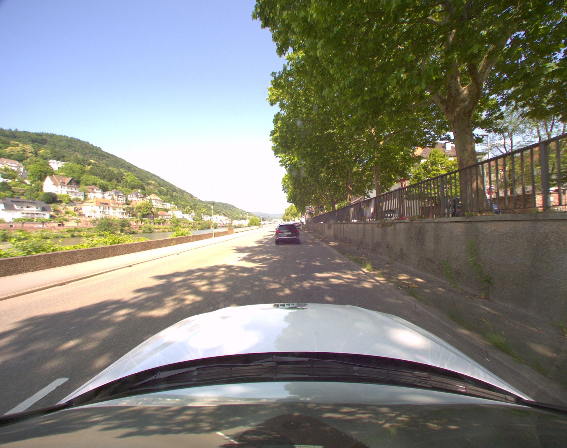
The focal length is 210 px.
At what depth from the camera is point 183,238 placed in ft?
62.9

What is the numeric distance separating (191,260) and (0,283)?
5.33 m

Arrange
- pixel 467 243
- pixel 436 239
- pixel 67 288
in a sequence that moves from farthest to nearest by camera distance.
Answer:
pixel 67 288
pixel 436 239
pixel 467 243

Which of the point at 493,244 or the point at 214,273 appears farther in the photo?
the point at 214,273

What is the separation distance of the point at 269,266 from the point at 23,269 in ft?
29.5

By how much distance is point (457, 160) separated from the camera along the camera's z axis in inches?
331

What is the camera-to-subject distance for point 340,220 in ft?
50.7

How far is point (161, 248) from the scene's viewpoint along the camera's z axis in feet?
49.9

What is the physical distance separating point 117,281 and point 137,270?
1761 mm

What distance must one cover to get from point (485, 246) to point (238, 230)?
127 feet

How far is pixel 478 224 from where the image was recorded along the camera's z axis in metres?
3.87

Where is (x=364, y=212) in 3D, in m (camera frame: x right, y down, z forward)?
(3.77, -0.51, 10.33)

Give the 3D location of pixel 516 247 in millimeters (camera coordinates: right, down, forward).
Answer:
(3458, 373, 3199)

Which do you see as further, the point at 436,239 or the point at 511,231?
the point at 436,239

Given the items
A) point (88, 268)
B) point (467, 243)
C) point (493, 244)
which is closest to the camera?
point (493, 244)

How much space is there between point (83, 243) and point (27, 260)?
408 centimetres

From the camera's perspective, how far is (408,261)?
6216mm

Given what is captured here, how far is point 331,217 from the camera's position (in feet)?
62.2

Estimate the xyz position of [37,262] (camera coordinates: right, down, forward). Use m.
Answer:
(-9.63, 1.51, 8.18)

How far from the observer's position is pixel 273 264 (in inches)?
312

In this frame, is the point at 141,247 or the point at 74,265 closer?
the point at 74,265

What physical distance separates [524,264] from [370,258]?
5.02 m

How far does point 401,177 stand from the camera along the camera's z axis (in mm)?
23315
